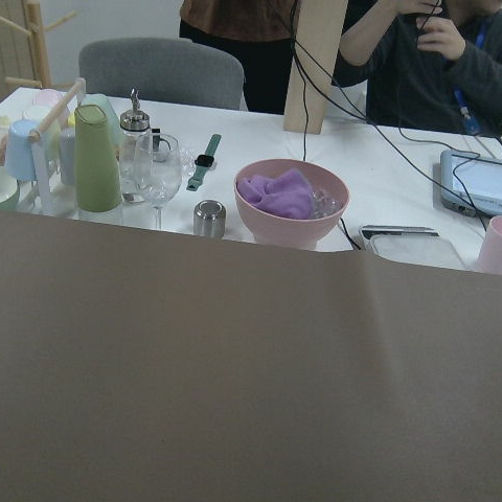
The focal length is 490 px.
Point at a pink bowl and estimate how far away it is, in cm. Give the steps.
Pixel: (271, 229)
Opposite edges: (235, 196), (343, 210)
Size in the image = √((343 − 235)² + (210 − 196)²) = 109 px
Real size ≈ 18.3 cm
Distance from the camera = focal length × real size / size in the image = 490 × 18.3 / 109 = 82.3 cm
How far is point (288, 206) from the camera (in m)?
0.773
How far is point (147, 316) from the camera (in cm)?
57.6
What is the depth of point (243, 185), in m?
0.811
